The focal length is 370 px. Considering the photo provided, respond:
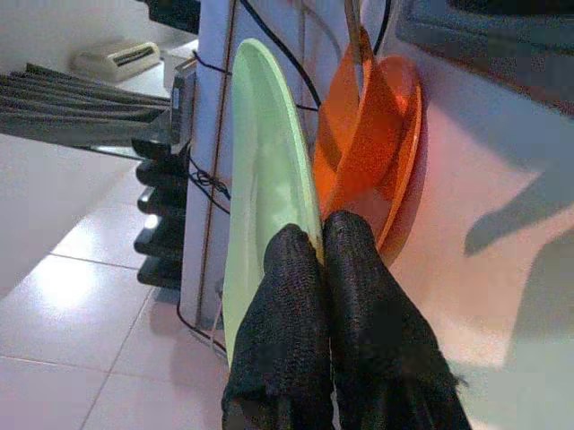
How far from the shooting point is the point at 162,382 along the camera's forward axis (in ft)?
2.28

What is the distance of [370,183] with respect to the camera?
1.127 feet

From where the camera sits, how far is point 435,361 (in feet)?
0.20

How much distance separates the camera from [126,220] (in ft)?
3.35

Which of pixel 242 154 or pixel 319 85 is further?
pixel 319 85

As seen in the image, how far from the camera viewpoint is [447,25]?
29.1 centimetres

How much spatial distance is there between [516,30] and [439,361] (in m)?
0.22

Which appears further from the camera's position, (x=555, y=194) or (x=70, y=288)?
(x=70, y=288)

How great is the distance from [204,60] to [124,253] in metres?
0.62

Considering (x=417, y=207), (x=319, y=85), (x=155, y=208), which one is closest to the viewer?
(x=417, y=207)

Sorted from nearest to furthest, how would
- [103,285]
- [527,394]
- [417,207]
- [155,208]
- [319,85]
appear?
[527,394] → [417,207] → [319,85] → [155,208] → [103,285]

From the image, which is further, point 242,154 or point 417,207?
point 417,207

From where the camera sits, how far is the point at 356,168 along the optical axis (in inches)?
12.23

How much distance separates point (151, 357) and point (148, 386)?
59mm

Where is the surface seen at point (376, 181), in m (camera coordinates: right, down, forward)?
(0.085, -0.034, 0.346)

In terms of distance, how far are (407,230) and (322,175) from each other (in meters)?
0.17

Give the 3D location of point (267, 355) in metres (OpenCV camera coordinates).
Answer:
(-0.003, 0.023, 0.060)

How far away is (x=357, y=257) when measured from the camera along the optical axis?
75mm

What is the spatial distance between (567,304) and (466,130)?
0.13m

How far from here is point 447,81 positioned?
0.27 meters

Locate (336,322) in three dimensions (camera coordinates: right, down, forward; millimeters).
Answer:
(9, 20, 67)

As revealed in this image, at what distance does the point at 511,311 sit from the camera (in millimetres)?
161

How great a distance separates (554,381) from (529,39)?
0.17 meters
